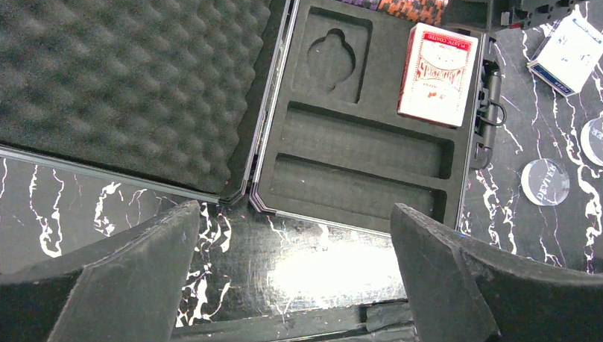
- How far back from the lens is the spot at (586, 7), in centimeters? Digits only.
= 44
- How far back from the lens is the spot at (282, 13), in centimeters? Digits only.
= 31
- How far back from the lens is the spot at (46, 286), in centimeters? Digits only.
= 6
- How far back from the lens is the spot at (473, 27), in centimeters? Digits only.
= 28
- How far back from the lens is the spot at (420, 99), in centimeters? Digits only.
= 32
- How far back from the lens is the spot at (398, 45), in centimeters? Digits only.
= 33
